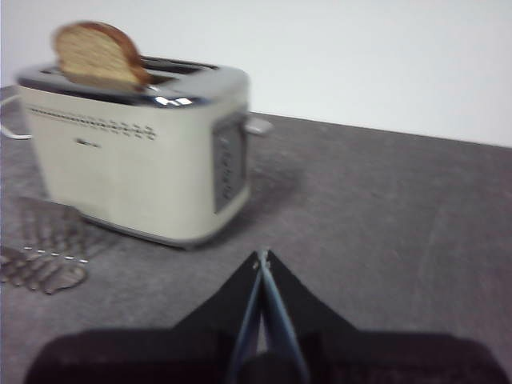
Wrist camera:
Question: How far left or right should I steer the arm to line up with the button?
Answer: left: 0.5 cm

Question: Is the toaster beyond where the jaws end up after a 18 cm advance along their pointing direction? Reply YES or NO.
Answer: YES

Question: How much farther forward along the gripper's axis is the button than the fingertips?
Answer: 29.0 cm

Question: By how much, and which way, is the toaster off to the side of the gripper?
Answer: left: 12.3 cm

